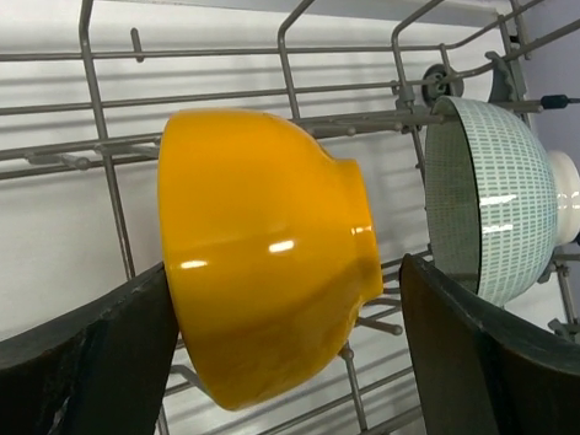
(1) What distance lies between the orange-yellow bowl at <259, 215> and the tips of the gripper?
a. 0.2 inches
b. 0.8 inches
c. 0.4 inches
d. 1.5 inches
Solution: b. 0.8 inches
